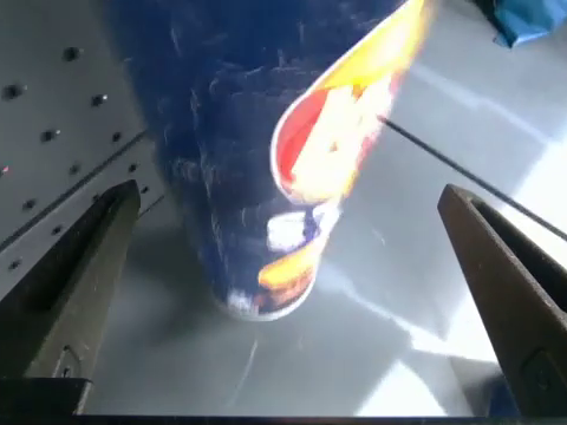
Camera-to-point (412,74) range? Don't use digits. Thirty-one centimetres
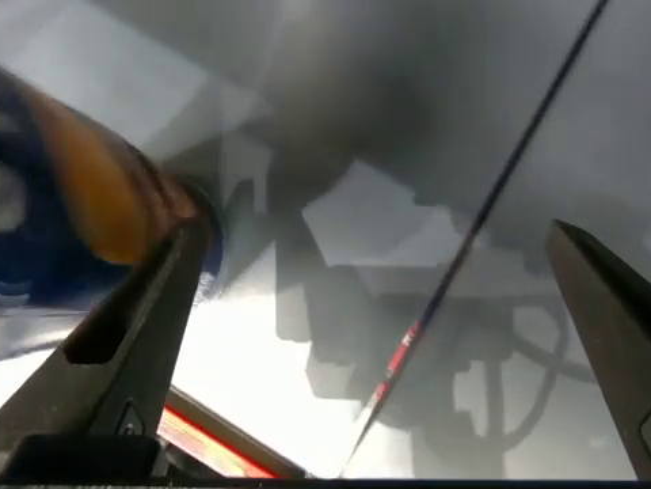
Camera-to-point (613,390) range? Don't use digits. Nine centimetres
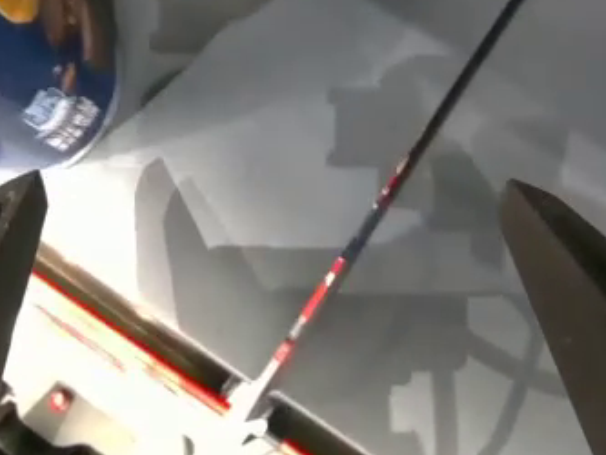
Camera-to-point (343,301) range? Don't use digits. Eighteen centimetres
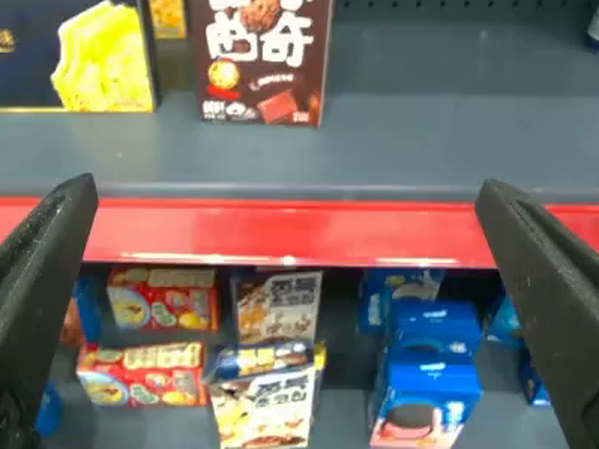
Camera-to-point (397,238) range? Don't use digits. Thirty-one centimetres
